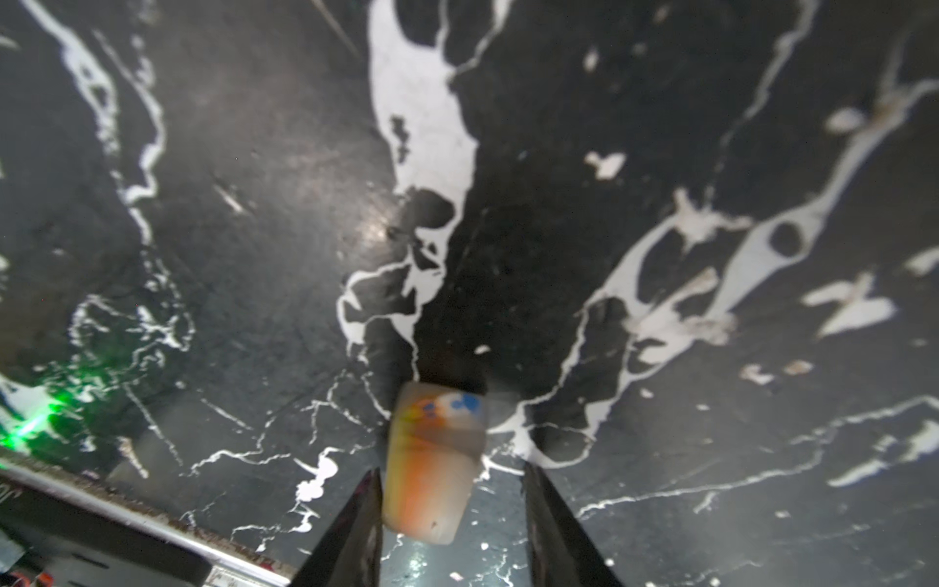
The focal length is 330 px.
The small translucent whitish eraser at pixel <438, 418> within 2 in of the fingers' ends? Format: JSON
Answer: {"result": true}
